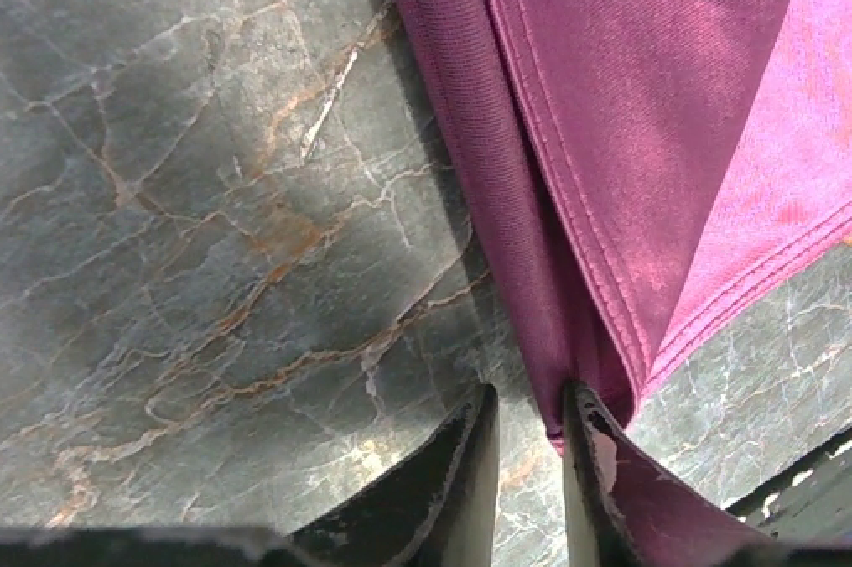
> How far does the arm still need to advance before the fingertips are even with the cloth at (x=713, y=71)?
The cloth at (x=713, y=71) is 2.0 in ahead.
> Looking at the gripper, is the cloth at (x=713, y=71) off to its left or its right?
Easy: right.
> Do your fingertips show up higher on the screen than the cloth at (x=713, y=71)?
No.
